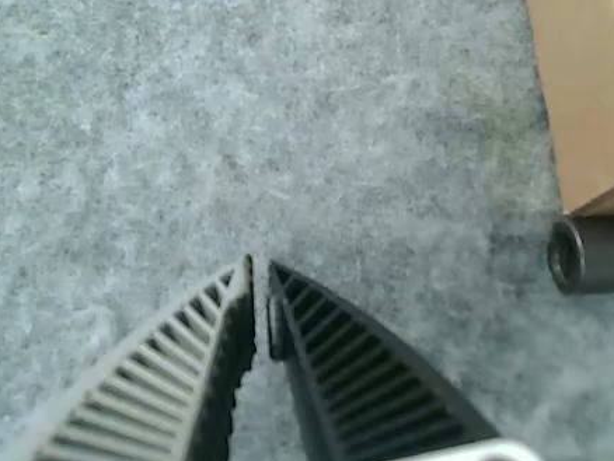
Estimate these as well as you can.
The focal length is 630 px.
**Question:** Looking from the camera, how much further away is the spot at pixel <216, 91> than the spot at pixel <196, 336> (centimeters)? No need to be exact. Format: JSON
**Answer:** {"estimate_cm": 5}

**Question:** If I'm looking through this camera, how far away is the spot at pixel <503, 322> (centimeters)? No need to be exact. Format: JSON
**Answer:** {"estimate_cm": 14}

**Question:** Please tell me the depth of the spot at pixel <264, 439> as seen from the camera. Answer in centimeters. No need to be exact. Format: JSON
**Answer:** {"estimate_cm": 14}

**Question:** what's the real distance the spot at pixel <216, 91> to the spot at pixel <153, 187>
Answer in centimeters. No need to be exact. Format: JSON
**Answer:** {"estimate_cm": 3}

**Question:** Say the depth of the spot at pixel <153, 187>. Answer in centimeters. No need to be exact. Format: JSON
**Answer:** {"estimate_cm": 15}

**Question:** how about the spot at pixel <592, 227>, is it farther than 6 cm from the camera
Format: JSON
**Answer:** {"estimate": true}

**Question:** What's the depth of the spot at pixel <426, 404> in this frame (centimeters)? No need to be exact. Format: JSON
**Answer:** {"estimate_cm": 9}

